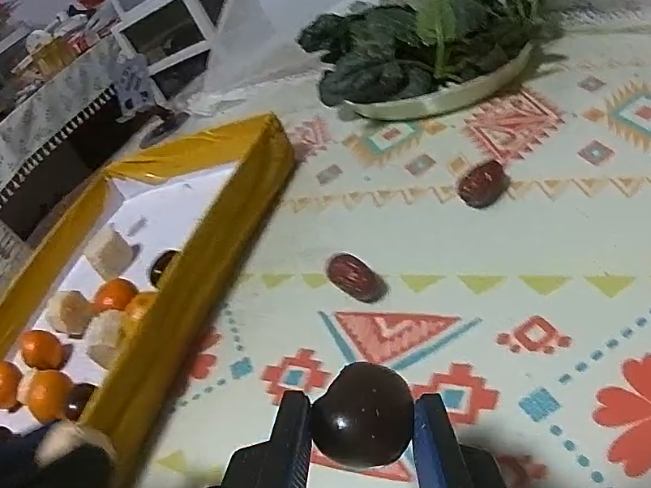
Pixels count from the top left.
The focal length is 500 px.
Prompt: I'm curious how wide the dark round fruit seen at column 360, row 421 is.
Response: Approx. 1.0 inches.

